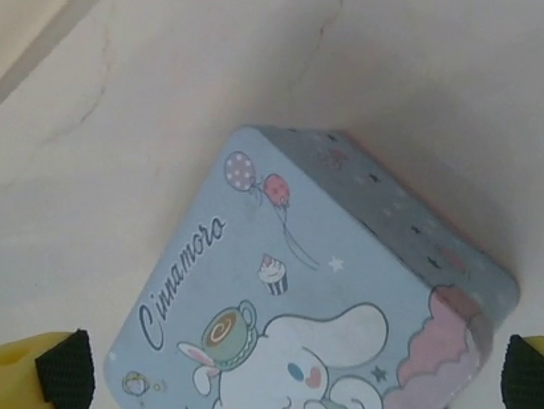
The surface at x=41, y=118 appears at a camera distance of forty-three centimetres.
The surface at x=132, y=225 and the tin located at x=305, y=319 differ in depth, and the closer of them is the tin located at x=305, y=319.
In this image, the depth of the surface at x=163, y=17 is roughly thirty-four centimetres.
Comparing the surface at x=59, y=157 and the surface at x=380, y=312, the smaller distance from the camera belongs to the surface at x=380, y=312.
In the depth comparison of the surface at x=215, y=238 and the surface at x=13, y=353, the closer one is the surface at x=13, y=353.
